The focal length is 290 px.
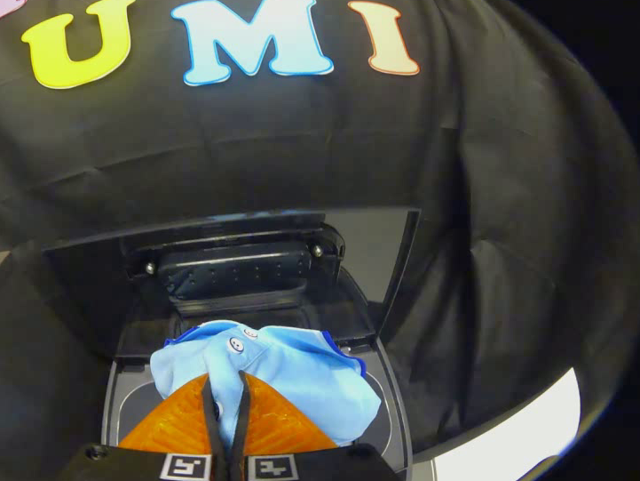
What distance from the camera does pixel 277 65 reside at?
0.534 meters

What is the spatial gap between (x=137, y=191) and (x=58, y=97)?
0.378 m

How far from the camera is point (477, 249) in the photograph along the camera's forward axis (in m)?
0.748

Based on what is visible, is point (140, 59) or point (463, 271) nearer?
point (140, 59)

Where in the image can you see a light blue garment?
(279, 373)

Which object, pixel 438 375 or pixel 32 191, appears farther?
pixel 438 375

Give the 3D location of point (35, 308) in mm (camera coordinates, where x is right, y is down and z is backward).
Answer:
(-298, 84, -184)

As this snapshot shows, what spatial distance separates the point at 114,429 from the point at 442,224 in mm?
1045

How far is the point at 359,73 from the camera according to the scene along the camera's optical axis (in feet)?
1.945

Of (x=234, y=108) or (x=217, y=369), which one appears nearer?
(x=217, y=369)

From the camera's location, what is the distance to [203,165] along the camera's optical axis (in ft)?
2.040

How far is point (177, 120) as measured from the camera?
0.542m

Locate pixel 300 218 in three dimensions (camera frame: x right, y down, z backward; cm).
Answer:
(-1.6, -2.2, -24.6)

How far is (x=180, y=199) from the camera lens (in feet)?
2.126

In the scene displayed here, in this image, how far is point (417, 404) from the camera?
87.4 cm

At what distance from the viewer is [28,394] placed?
0.123 metres

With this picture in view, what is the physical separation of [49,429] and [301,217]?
37.6cm

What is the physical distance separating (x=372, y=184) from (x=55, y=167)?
85.0 centimetres
